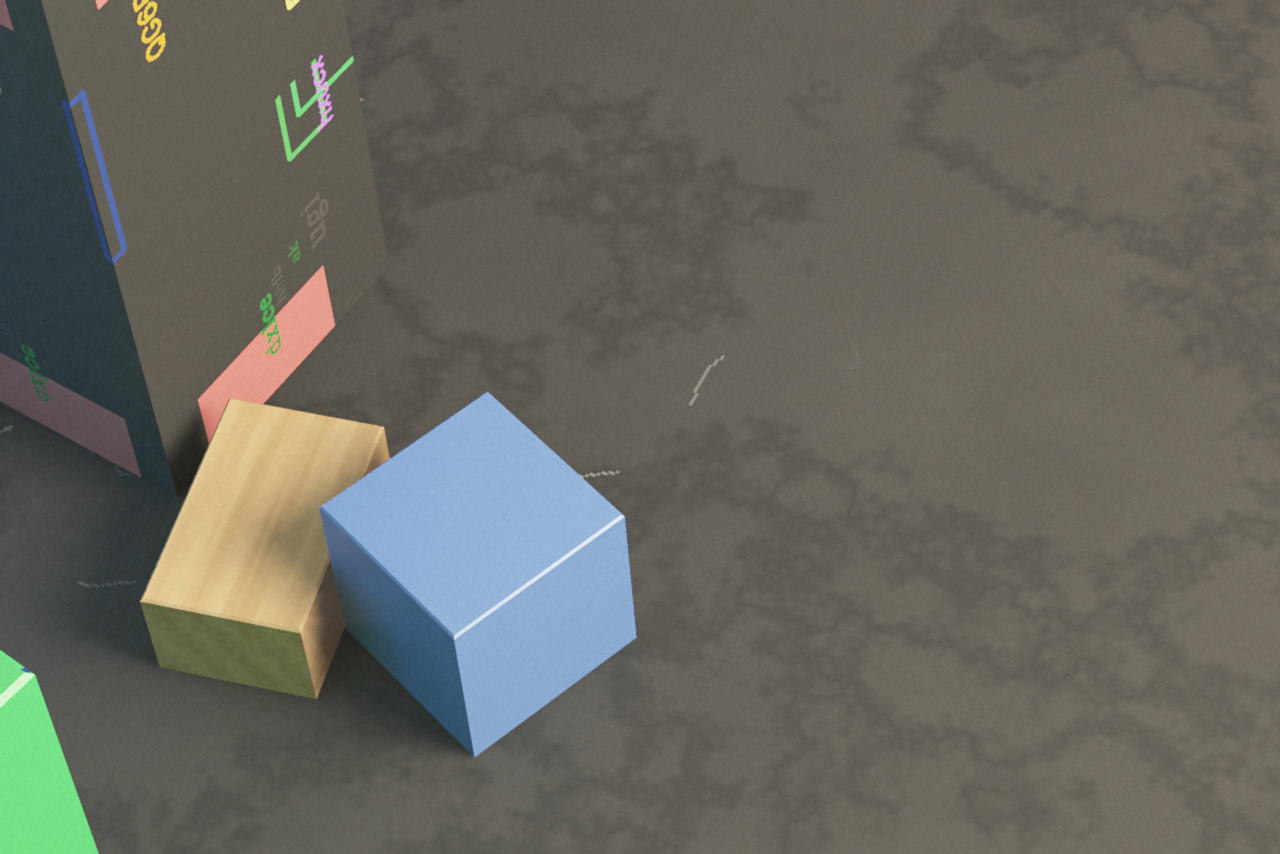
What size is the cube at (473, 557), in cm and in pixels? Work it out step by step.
Actual size ≈ 5.8 cm
Edge pixels: (397, 453), (569, 686)
Size in the image = √((569 − 397)² + (686 − 453)²) = 290 px
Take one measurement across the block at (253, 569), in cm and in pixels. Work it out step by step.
Actual size ≈ 5.6 cm
Edge pixels: (224, 679), (296, 411)
Size in the image = √((296 − 224)² + (679 − 411)²) = 278 px
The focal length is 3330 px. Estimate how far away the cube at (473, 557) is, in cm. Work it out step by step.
Distance = focal length × actual size ÷ size in the image = 3330 × 5.8 ÷ 290 = 66.6 cm
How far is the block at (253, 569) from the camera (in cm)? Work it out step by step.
Distance = focal length × actual size ÷ size in the image = 3330 × 5.6 ÷ 278 = 67.1 cm
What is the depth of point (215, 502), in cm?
66.2
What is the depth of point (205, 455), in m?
0.669
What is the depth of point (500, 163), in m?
0.746
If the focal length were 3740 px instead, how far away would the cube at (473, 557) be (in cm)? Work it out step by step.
Distance = focal length × actual size ÷ size in the image = 3740 × 5.8 ÷ 290 = 74.8 cm
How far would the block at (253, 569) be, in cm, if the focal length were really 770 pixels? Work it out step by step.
Distance = focal length × actual size ÷ size in the image = 770 × 5.6 ÷ 278 = 15.5 cm
